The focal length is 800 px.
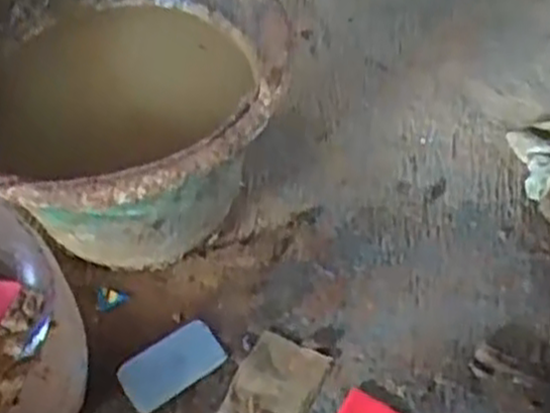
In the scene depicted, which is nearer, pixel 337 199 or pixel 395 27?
pixel 337 199

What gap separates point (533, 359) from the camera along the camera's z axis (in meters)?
0.60

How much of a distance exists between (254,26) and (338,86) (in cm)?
19.0

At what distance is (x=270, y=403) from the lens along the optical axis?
573mm

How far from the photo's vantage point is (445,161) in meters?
0.71

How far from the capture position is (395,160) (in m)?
0.71

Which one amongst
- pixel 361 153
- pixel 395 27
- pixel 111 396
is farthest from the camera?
pixel 395 27

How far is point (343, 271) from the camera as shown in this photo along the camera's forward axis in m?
0.65

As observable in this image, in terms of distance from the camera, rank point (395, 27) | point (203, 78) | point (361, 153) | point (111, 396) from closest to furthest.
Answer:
point (111, 396) → point (203, 78) → point (361, 153) → point (395, 27)

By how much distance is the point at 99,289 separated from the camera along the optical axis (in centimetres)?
62.8

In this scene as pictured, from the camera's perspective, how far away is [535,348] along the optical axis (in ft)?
1.97

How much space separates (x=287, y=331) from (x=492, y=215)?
0.21 meters

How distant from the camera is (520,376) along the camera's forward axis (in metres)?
0.58

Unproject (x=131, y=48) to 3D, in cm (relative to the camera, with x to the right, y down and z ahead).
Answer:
(-12.1, -13.3, 66.9)

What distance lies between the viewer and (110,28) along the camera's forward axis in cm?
67.1

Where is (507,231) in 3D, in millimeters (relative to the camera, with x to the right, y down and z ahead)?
(194, 21, 668)

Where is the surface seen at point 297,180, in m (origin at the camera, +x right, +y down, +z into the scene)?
(0.019, -0.023, 0.688)

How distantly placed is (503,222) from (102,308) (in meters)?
0.34

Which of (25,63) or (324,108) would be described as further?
(324,108)

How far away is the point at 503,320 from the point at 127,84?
0.36 m

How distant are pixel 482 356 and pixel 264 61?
27.1 cm

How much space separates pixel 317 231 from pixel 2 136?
0.874 feet
